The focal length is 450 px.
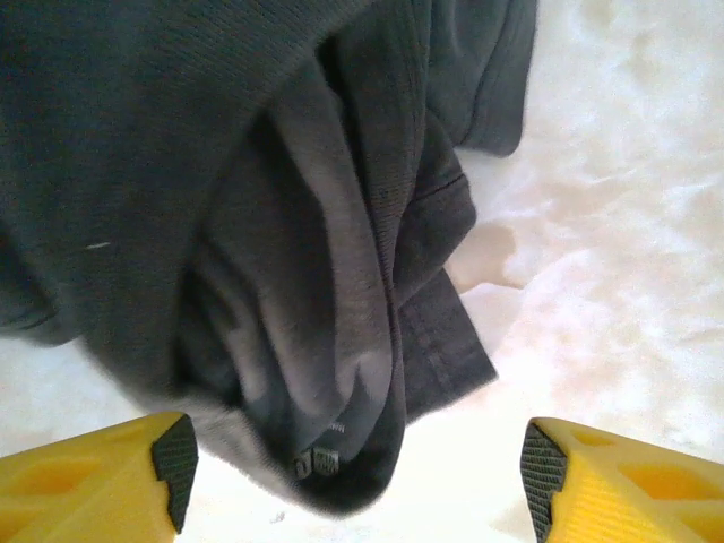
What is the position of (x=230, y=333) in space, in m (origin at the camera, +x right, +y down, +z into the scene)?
(-0.033, 0.015, 0.119)

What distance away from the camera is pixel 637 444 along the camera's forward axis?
77 millimetres

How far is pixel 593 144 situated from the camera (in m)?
0.179

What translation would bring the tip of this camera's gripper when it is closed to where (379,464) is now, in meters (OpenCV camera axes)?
(0.008, 0.033, 0.065)

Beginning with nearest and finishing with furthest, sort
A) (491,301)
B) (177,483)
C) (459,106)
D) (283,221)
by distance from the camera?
(177,483), (283,221), (459,106), (491,301)

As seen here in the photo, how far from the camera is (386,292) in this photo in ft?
0.433

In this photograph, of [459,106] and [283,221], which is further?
[459,106]

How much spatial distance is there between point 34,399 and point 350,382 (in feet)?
0.379

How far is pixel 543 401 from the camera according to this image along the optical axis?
18.8cm

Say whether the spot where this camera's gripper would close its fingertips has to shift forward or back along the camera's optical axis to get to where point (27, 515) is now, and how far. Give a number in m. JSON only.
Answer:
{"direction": "back", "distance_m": 0.035}

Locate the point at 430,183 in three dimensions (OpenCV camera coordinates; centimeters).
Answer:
(2.6, -3.1, 15.3)

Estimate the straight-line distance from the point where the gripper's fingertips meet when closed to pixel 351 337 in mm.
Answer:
40

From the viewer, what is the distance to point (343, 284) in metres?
0.124

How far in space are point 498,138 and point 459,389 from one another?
0.098m

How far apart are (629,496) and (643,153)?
167mm

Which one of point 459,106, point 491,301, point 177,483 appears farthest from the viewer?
point 491,301

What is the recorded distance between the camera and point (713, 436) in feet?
0.664

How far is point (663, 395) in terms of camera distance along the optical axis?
0.196 m

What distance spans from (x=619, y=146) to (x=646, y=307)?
7.0 centimetres

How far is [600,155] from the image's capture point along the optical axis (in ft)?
0.590

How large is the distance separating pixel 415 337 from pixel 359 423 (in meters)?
0.039

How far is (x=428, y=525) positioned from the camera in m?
0.186

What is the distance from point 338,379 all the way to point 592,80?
15.4 centimetres

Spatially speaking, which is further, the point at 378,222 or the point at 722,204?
the point at 722,204

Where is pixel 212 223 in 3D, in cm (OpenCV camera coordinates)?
(-3.3, -1.2, 10.4)

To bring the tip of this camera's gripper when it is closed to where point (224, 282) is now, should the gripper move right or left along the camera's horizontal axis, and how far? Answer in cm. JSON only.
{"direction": "left", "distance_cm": 3.3}

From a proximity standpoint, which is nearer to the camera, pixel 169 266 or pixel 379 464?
pixel 169 266
